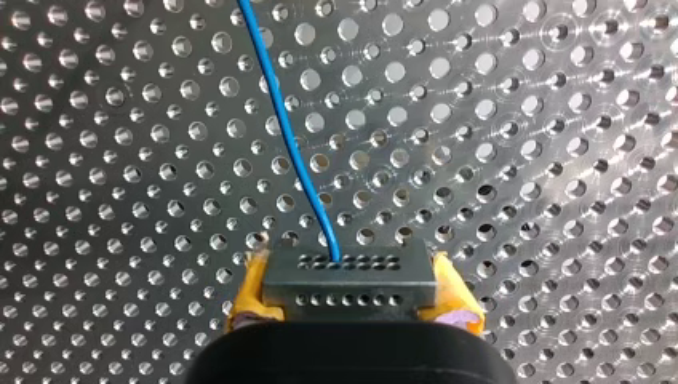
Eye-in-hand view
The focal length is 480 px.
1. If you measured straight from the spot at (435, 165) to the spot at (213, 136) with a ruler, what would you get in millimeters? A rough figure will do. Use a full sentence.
The vector from the spot at (435, 165) to the spot at (213, 136) has a length of 111 mm.
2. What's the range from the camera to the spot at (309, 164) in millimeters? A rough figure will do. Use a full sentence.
The camera is separated from the spot at (309, 164) by 240 mm.
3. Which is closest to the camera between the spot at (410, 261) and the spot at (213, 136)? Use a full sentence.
Looking at the spot at (410, 261) and the spot at (213, 136), what sits nearer the lens is the spot at (410, 261).
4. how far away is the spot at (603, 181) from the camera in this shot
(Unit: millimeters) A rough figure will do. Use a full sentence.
The camera is separated from the spot at (603, 181) by 225 mm.
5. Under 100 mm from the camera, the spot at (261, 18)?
No
